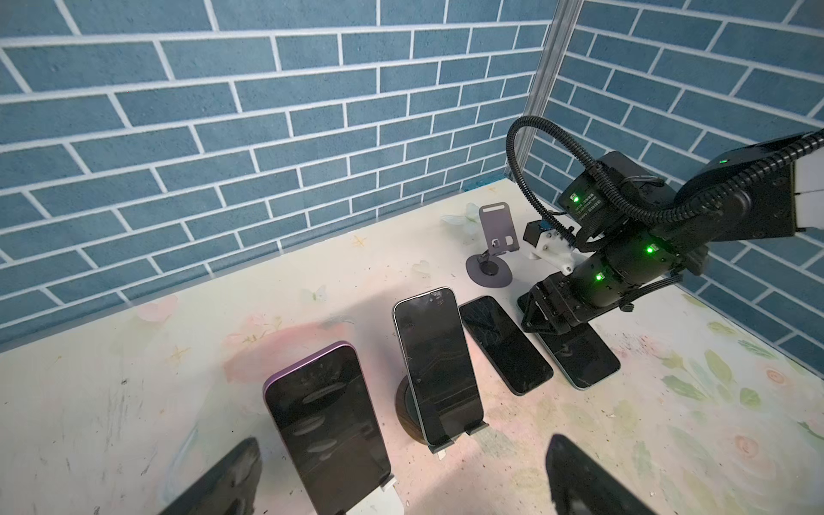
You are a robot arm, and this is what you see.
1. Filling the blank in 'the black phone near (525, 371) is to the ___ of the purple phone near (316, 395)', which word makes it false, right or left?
left
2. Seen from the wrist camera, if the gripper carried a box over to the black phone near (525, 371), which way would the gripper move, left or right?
right
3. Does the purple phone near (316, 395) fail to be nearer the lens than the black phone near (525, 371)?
no
